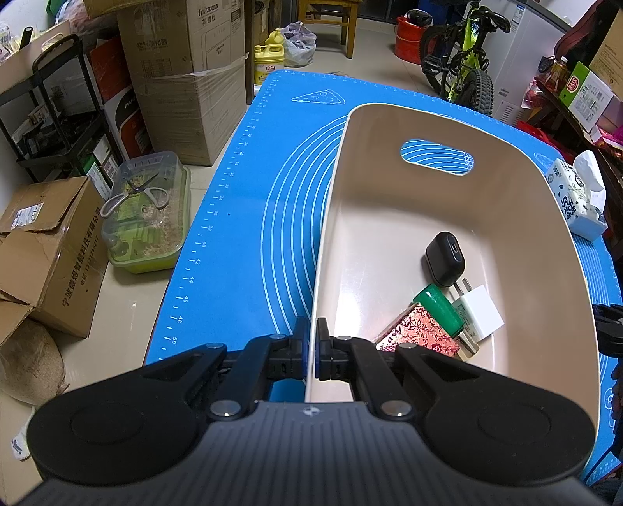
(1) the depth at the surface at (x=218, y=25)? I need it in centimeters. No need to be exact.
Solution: 64
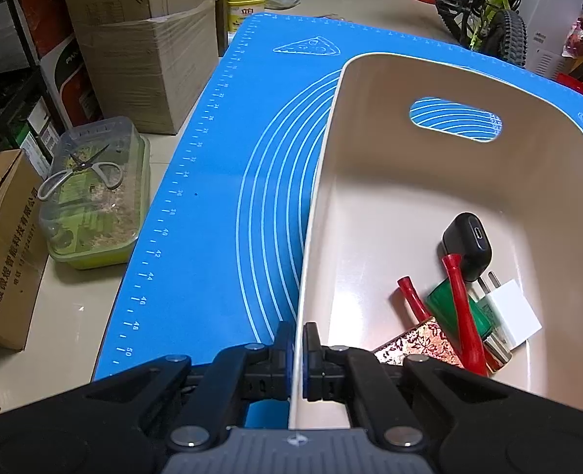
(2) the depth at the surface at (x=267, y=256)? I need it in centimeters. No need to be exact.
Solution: 27
